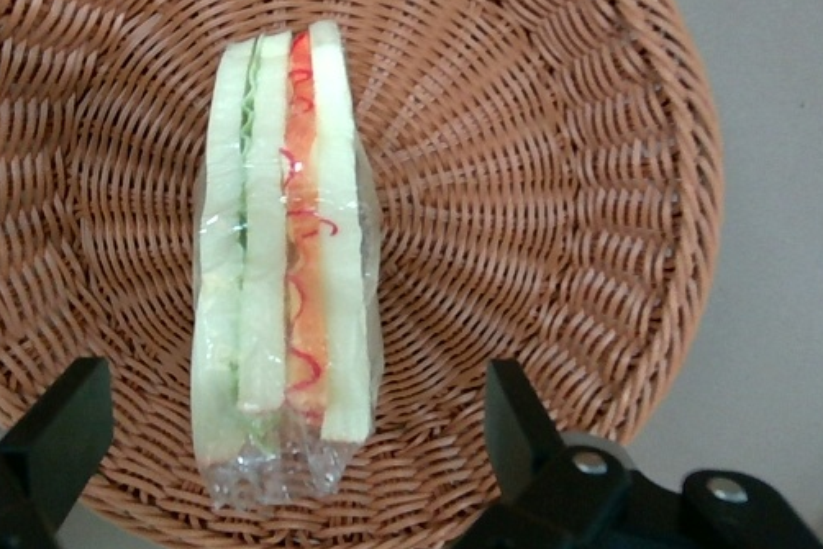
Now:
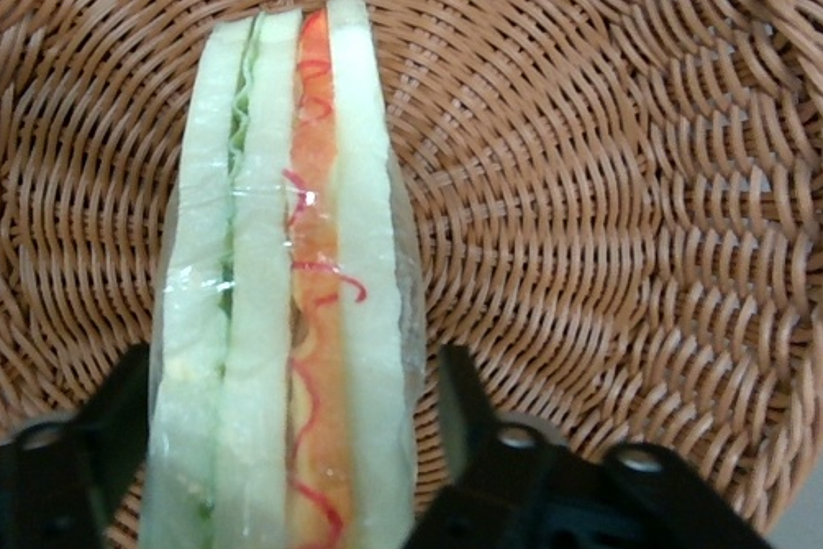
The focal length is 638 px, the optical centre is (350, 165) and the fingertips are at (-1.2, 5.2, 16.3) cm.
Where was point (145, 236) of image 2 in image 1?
[177, 208]
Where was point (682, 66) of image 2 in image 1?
[581, 64]
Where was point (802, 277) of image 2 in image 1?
[669, 220]
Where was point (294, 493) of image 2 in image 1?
[290, 353]
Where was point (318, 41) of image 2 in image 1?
[303, 56]
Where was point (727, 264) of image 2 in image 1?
[622, 214]
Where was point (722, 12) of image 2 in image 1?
[600, 24]
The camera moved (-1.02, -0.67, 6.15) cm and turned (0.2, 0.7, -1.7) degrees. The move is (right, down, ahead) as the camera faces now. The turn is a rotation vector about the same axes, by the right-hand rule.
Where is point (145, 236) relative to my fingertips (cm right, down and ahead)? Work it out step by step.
Match in image 1: (177, 208)
Lens distortion: small
With the camera's turn undone = (177, 208) rotated by (-0.2, -0.7, 1.7) degrees = (167, 205)
Disparity in y = 205 - 236 = -31 px
Pixels from centre = 205 - 165 = 40 px
Depth = (focal length * move down - pixels from centre * move ahead) / disparity = (638 * (-0.67) - 40 * 6.15) / (-31) = (-427.46 - 246) / (-31) = -673.46 / (-31) = 21.7 cm
Right of the camera = (x - centre x) * depth / focal length = (145 - 350) * 21.7 / 638 = -7.0 cm
Down from the camera = (y - centre y) * depth / focal length = (236 - 165) * 21.7 / 638 = 2.4 cm
Offset = (right, down, depth) - fingertips = (-7.0, 2.4, 21.7) - (-1.2, 5.2, 16.3) = (-5.8, -2.8, 5.4) cm
Would the fingertips close on that exact spot? no
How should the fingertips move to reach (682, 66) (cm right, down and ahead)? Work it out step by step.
Match in image 1: (581, 64)
Lens distortion: small
With the camera's turn undone = (581, 64) rotated by (-0.2, -0.7, 1.7) degrees = (575, 73)
Disparity in x = 575 - 682 = -107 px
Pixels from centre = 575 - 350 = 225 px
Depth = (focal length * move right - pixels from centre * move ahead) / disparity = (638 * (-1.02) - 225 * 6.15) / (-107) = (-650.76 - 1383.75) / (-107) = -2034.51 / (-107) = 19.0 cm
Right of the camera = (x - centre x) * depth / focal length = (682 - 350) * 19.0 / 638 = 9.9 cm
Down from the camera = (y - centre y) * depth / focal length = (66 - 165) * 19.0 / 638 = -2.9 cm
Offset = (right, down, depth) - fingertips = (9.9, -2.9, 19.0) - (-1.2, 5.2, 16.3) = (11.1, -8.1, 2.7) cm
Would the fingertips close on that exact spot? no
